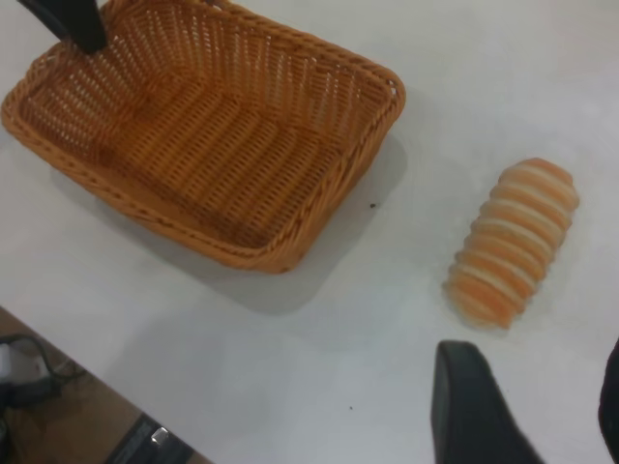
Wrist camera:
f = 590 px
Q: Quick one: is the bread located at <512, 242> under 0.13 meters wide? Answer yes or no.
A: yes
